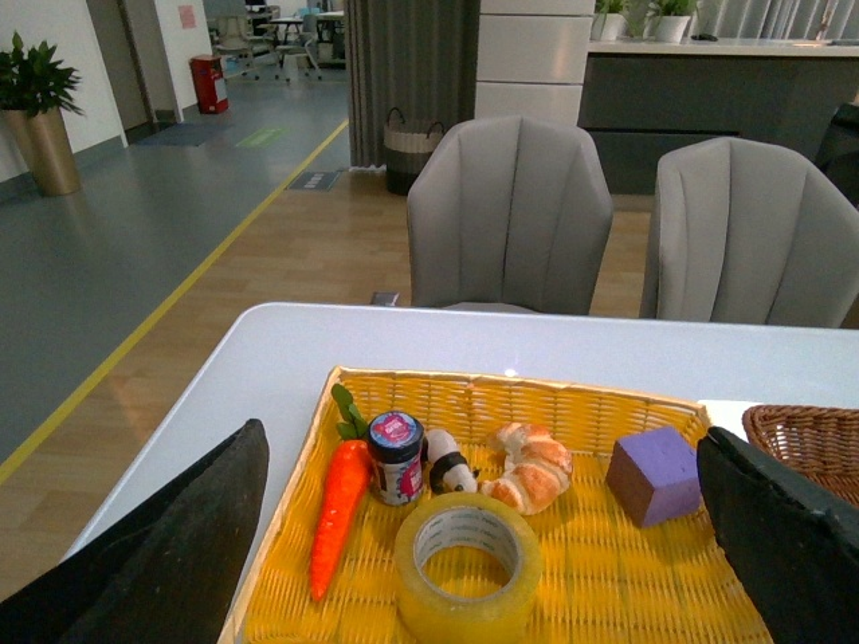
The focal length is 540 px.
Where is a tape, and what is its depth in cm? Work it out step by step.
Pixel: (463, 611)
Opposite edges: (397, 568), (541, 568)
Size in the image = 541 - 397 = 144 px
Actual size ≈ 10.4 cm
Depth = focal length · actual size / size in the image = 540 · 10.4 / 144 = 39.0 cm
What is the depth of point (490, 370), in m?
0.698
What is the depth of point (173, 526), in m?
0.071
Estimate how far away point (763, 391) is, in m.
0.663
